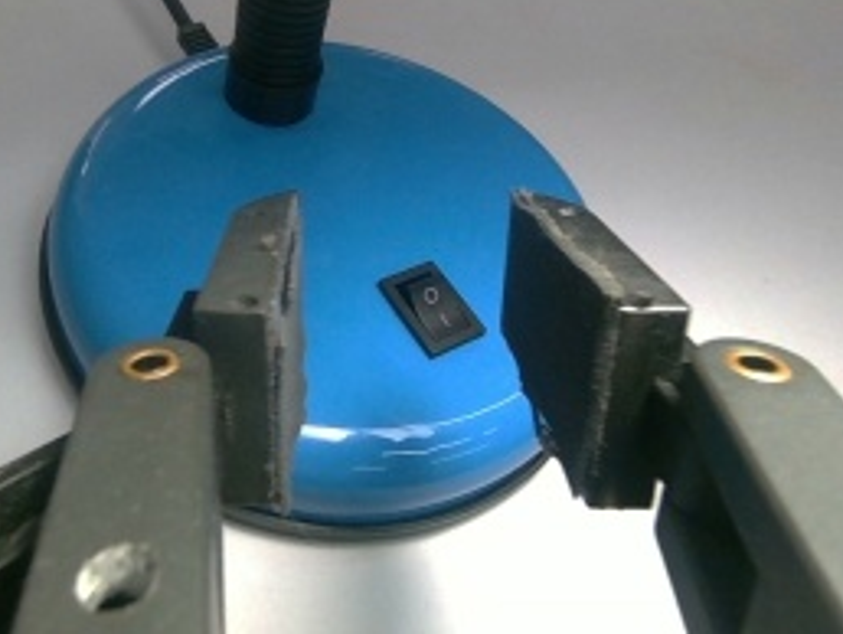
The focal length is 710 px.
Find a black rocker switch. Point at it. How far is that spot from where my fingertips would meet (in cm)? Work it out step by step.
Where the fingertips would meet: pixel (396, 254), depth ≈ 11.2 cm
Black rocker switch: pixel (432, 308), depth ≈ 15.3 cm
Ahead = object depth − fingertip depth = 15.3 − 11.2 = 4.1 cm
Right of the fingertips ≈ 1.2 cm
Down from the fingertips ≈ 1.2 cm
Distance = √(ahead² + right² + down²) = √(4.1² + 1.2² + 1.2²) = 4.4 cm
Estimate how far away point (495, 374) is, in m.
0.15
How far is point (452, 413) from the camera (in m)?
0.14
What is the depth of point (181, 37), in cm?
22.1
